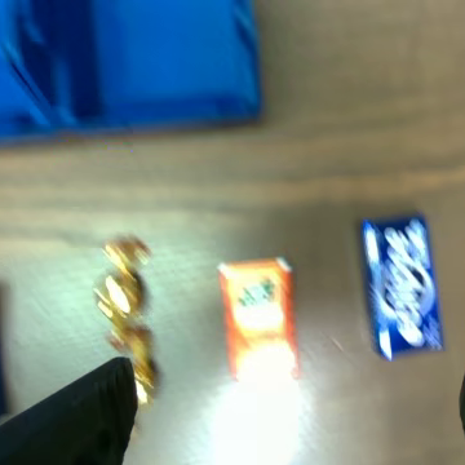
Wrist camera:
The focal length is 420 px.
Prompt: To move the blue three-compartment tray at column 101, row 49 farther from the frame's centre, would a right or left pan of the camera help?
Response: right

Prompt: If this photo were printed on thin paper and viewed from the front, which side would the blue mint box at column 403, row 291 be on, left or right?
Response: right

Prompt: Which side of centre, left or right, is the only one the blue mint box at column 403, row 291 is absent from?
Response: left

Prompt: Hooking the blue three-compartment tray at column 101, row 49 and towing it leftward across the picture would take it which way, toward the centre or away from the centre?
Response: away from the centre

